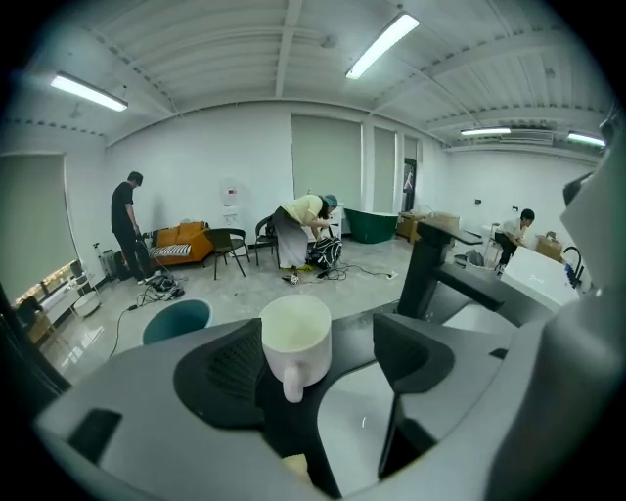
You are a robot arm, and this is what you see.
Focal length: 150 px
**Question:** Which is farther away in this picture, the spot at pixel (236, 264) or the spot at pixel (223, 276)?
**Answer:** spot at pixel (236, 264)

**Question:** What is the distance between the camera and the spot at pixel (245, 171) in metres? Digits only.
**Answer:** 2.15

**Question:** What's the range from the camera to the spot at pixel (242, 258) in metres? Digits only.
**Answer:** 2.21

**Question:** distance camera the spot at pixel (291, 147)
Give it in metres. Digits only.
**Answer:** 2.26

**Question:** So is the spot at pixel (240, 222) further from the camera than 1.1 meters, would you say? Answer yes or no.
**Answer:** Yes

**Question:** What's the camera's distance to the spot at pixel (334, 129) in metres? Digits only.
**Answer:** 2.39

